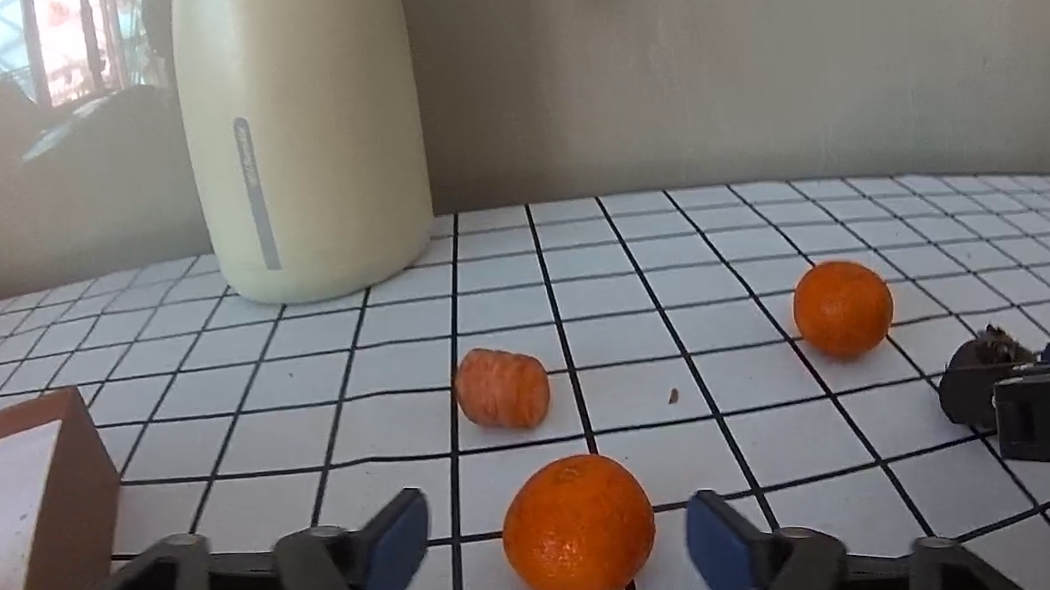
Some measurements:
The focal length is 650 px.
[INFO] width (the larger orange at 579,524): 4.0 cm
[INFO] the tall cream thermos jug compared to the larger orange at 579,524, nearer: The larger orange
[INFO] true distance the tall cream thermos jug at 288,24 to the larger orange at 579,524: 26.1 cm
